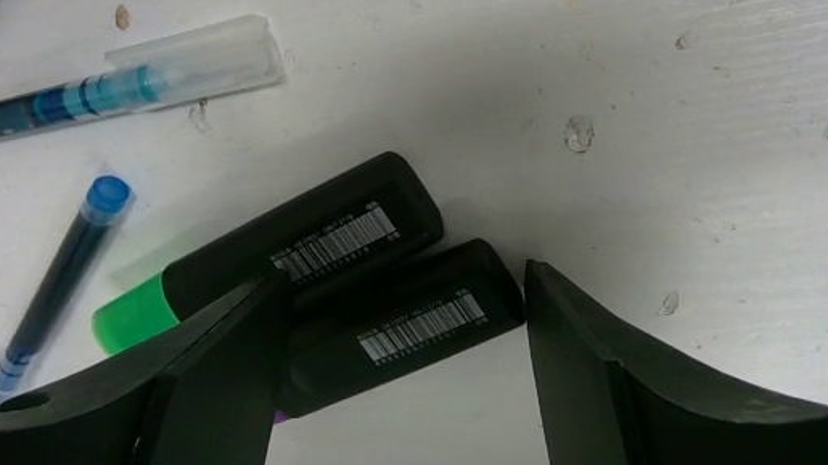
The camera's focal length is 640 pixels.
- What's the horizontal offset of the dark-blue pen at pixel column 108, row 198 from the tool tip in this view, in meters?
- I'd say 0.079 meters to the left.
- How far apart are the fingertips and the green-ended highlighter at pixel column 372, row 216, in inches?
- About 0.8 inches straight-line.
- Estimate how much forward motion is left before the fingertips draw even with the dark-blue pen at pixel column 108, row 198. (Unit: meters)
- 0.025 meters in the pointing direction.
